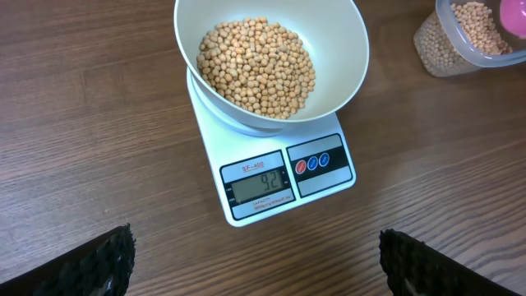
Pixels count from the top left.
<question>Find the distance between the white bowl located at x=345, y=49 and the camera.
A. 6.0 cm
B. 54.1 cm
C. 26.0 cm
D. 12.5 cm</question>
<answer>C</answer>
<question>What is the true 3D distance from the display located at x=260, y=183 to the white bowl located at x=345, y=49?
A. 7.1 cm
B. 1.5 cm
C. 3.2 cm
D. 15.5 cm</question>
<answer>D</answer>
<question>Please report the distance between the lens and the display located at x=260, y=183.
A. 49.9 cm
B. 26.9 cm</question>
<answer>B</answer>
